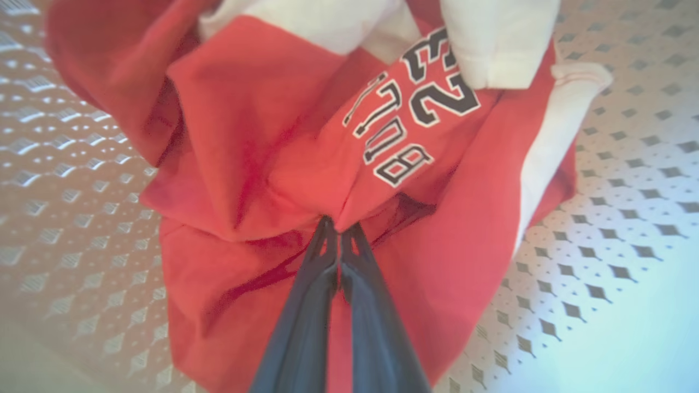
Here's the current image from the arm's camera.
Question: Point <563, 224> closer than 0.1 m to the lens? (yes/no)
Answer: No

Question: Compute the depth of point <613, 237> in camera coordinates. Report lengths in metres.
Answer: ~0.123 m

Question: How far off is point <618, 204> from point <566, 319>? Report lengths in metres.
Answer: ~0.063 m

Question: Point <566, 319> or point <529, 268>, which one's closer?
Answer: Point <566, 319>

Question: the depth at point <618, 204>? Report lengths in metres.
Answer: ~0.128 m

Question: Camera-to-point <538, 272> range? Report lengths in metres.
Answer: ~0.139 m

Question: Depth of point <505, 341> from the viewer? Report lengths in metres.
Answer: ~0.129 m

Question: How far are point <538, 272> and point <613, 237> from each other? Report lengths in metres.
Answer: ~0.037 m

